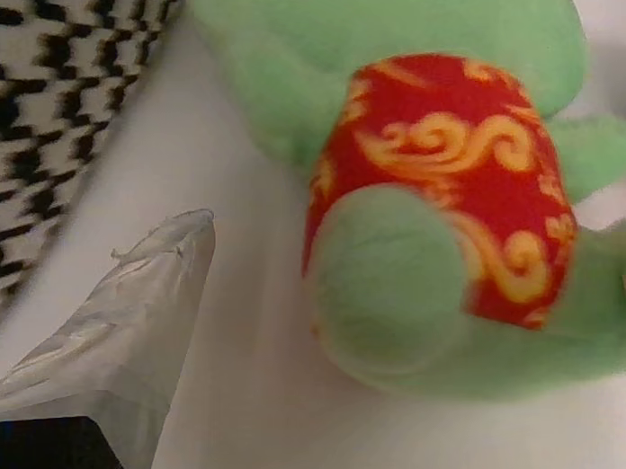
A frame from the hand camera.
Prompt: How much more distant than the point at (209, 394) is the point at (171, 101) in centimeters? Digits only.
Response: 7.2

Prompt: Distance, the point at (424, 75) to the point at (405, 33) in centimeters? Digits only.
Response: 2.0

Prompt: camera to the point at (4, 164) distance pls
(Unit: centimeters) Digits only.
Response: 15.8

Prompt: Range to the point at (263, 262) in centimeters? Digits only.
Response: 20.2

Prompt: Please identify which of the point at (405, 33) and the point at (142, 182) is nearest the camera.
Response: point at (405, 33)

Prompt: Give me the range from the camera to the point at (424, 75). (Unit: centimeters) Digits only.
Response: 15.3

